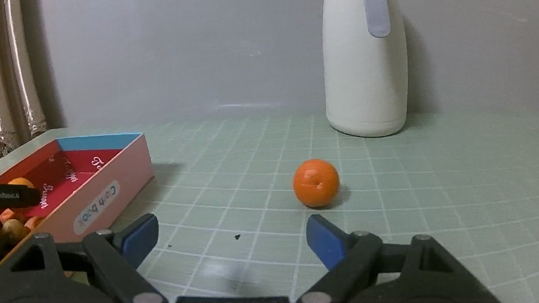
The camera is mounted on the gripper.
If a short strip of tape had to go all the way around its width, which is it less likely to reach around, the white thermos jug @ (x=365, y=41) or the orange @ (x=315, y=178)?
the white thermos jug
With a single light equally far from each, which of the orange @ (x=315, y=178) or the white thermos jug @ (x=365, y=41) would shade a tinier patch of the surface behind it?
the orange
